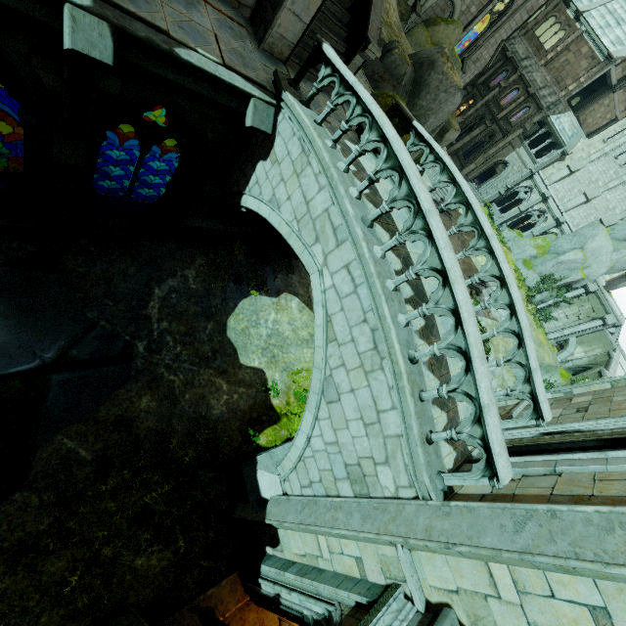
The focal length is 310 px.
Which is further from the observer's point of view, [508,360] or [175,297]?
[175,297]

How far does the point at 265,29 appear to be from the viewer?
7438mm

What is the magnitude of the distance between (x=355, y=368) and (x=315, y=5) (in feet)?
26.9

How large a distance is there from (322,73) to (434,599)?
983 centimetres

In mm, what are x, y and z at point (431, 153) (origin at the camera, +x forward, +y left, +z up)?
(8172, -3103, 4175)

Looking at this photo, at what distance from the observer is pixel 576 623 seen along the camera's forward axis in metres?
3.63

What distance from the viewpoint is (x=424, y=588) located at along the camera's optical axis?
499cm

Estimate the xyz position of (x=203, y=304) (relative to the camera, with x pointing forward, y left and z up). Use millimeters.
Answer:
(10875, 3789, 289)

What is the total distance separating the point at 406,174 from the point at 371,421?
447 centimetres

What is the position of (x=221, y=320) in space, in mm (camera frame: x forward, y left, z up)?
(11227, 3280, -263)

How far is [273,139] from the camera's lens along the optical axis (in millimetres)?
7613

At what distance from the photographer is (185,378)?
980cm

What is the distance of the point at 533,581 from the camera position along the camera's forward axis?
154 inches

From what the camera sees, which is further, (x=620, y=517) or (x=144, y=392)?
(x=144, y=392)

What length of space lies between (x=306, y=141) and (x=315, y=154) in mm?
420

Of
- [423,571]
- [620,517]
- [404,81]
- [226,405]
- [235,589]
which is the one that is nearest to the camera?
[620,517]

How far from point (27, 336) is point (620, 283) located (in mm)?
47654

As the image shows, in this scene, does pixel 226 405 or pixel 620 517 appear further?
pixel 226 405

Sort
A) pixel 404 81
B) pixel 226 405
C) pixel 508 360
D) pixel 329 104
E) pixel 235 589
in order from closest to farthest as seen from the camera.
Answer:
pixel 329 104, pixel 508 360, pixel 235 589, pixel 226 405, pixel 404 81

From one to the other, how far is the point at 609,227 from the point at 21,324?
4383cm

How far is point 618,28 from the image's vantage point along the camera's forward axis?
94.1 feet

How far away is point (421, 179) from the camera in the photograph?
5.34 meters

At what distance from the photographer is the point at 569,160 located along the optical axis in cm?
3288
